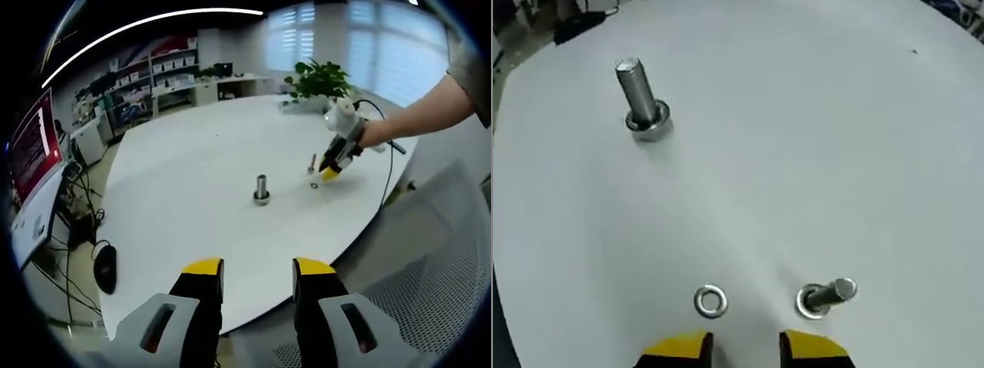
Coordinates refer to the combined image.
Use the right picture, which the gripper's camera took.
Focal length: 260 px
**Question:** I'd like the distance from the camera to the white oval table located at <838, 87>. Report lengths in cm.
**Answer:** ~22.8cm

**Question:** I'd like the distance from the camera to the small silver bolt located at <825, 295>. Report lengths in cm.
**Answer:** ~9.5cm

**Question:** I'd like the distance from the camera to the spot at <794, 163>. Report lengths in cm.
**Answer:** ~18.0cm

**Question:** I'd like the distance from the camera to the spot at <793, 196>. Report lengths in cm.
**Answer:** ~16.7cm

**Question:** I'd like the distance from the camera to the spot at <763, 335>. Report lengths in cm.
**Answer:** ~12.3cm

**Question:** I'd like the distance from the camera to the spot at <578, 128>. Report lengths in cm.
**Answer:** ~21.3cm

